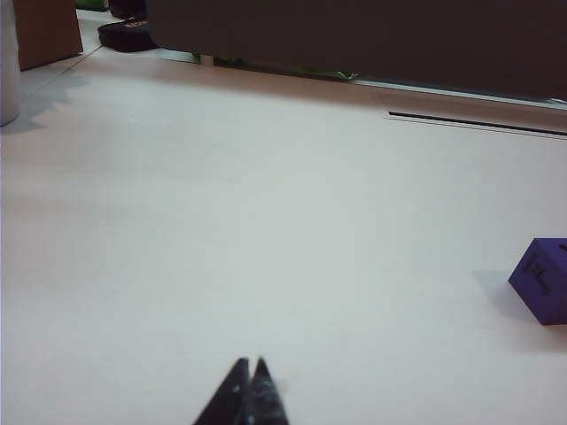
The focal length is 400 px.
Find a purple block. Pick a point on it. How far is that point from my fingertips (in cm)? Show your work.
Where the fingertips would meet: at (251, 374), depth ~ 9.5 cm
Purple block: at (543, 281), depth ~ 32.6 cm
Ahead = object depth - fingertip depth = 32.6 - 9.5 = 23.1 cm
Right of the fingertips ~ 21.3 cm
Down from the fingertips ~ 1.7 cm
Straight-line distance = sqrt(ahead**2 + right**2 + down**2) = sqrt(23.1**2 + 21.3**2 + 1.7**2) = 31.5 cm
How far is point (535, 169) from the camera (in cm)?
56.2
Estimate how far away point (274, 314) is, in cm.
30.4
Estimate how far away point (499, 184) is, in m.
0.513
